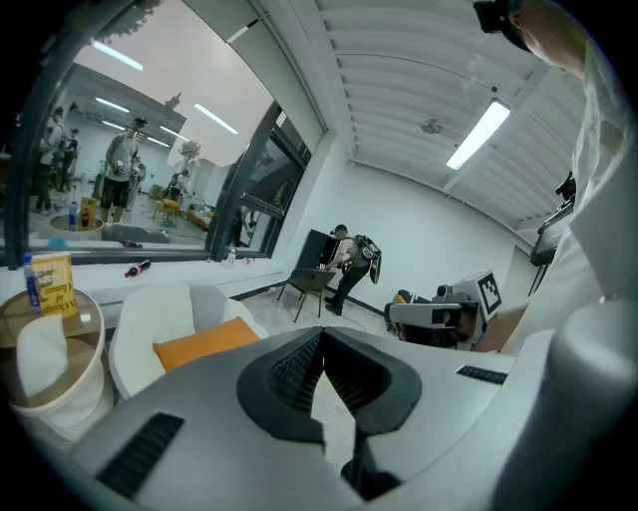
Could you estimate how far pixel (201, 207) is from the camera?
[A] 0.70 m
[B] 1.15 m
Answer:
B
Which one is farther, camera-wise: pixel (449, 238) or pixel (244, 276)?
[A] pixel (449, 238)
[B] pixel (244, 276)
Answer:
A
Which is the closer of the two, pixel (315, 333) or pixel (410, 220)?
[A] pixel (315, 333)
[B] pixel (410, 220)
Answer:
A
